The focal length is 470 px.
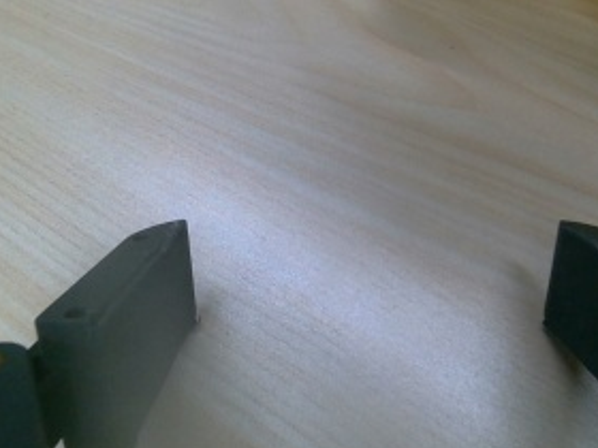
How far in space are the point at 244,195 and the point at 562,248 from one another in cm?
7.3

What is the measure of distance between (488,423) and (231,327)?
57 millimetres

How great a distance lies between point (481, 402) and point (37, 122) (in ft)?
0.44

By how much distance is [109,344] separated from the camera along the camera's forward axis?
0.06 metres

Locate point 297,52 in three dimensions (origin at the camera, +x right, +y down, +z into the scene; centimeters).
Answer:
(0.0, -5.3, 14.2)

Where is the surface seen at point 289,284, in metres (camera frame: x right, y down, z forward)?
(-0.002, 0.014, 0.107)

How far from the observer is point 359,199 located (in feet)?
0.38

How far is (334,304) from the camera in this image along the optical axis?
0.10m

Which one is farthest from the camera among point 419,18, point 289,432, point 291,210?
point 419,18

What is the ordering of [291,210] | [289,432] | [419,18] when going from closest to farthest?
[289,432] < [291,210] < [419,18]

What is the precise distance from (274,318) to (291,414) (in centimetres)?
2.0

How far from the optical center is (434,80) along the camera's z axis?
13.4 centimetres

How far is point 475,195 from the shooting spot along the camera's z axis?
0.12 meters

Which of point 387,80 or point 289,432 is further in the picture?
point 387,80

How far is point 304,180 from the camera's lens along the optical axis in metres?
0.12

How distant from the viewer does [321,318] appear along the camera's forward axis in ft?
0.34

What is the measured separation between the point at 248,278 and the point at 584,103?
10.6 centimetres

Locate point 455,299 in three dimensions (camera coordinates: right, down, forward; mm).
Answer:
(36, 17, 103)

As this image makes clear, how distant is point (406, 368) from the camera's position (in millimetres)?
97

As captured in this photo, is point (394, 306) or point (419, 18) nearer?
point (394, 306)

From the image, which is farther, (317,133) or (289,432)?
(317,133)

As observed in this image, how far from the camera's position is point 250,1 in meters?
0.15
